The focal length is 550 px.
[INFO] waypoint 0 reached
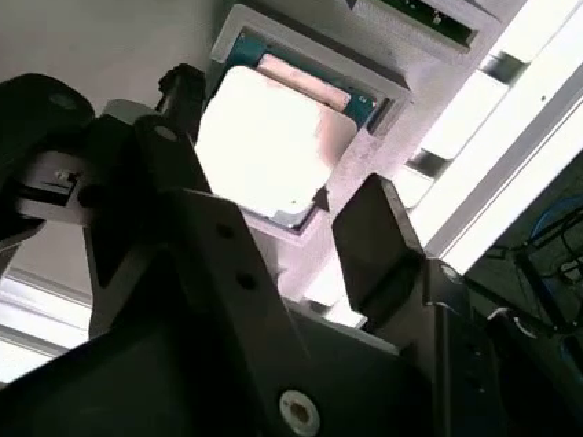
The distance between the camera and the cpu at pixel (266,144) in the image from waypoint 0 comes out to 16.3 cm.
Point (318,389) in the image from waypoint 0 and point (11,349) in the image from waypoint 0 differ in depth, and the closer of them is point (318,389) in the image from waypoint 0.
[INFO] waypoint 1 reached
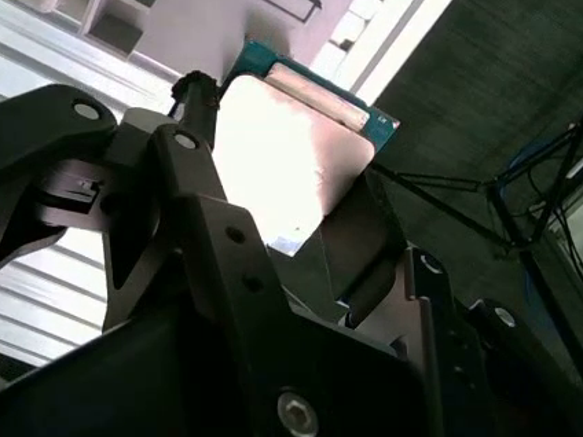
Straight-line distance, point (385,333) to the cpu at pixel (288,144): 5.6 cm.
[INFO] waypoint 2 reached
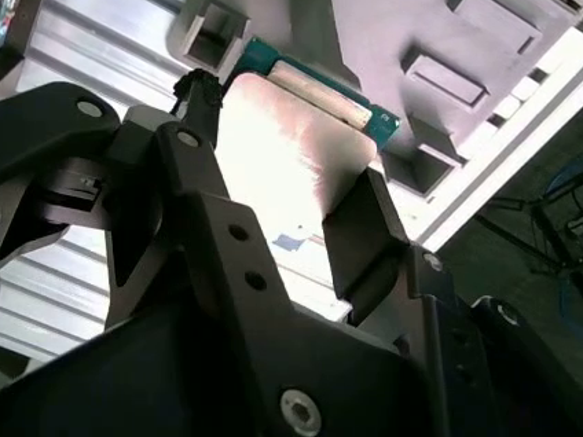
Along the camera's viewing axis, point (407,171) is 39.8 cm out.
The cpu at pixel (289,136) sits 14.3 cm from the camera.
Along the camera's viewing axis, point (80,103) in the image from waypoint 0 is 10.4 cm out.
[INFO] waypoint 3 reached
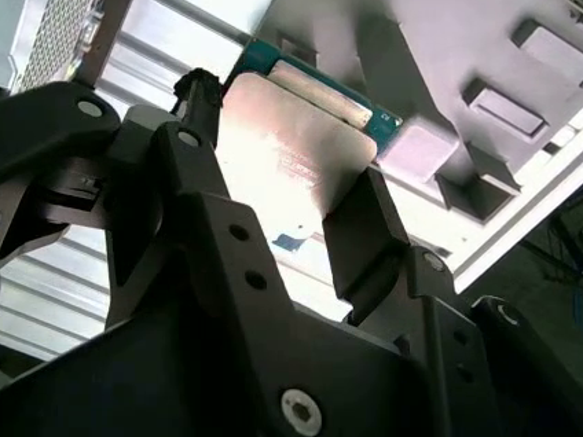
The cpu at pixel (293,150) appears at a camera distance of 14.7 cm.
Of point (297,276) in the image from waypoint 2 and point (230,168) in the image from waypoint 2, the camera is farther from point (297,276) in the image from waypoint 2.
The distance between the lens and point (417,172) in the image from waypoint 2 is 39.7 cm.
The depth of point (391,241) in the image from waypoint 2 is 13.4 cm.
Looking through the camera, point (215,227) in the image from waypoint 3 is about 8.6 cm away.
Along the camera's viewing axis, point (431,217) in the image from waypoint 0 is 21.0 cm out.
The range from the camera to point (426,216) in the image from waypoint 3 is 45.3 cm.
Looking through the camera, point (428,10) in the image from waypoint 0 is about 14.1 cm away.
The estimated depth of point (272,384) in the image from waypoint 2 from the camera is 6.8 cm.
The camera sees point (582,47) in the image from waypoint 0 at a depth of 17.3 cm.
